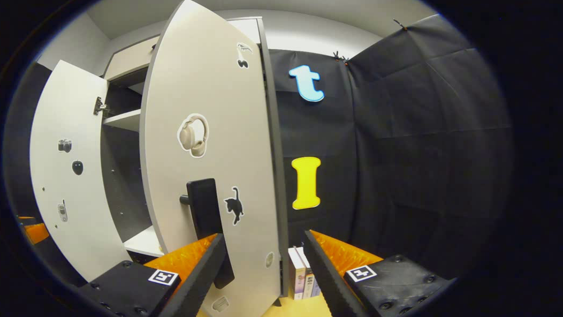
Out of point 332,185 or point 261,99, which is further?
point 332,185

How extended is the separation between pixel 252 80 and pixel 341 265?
0.36 m

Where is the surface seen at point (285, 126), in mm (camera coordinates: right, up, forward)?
(24, 199, 919)

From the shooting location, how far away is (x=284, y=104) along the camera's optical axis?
3.017 ft

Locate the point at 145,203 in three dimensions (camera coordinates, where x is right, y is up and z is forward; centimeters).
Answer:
(-53.3, -20.8, 50.6)

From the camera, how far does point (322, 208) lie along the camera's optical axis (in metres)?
0.99

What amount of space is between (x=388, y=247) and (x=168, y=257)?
3.587 feet

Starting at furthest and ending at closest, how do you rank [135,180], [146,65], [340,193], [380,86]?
1. [340,193]
2. [380,86]
3. [135,180]
4. [146,65]

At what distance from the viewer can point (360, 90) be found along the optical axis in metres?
0.97

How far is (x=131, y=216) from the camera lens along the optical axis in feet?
1.30

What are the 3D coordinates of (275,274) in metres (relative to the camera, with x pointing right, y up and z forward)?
(-0.002, -0.339, 0.350)

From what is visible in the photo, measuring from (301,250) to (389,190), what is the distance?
597 mm

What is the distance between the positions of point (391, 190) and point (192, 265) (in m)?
0.97

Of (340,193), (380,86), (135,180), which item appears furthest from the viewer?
(340,193)

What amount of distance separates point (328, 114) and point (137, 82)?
979 mm

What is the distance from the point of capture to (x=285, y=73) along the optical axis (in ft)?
3.05

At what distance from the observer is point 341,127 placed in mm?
1009

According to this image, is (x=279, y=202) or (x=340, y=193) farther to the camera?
(x=340, y=193)

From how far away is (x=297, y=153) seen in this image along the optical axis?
938 millimetres

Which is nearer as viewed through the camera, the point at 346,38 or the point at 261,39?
the point at 261,39

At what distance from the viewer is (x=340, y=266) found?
8.2cm

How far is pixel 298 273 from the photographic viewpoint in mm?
447

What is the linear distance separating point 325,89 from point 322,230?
1.01 metres
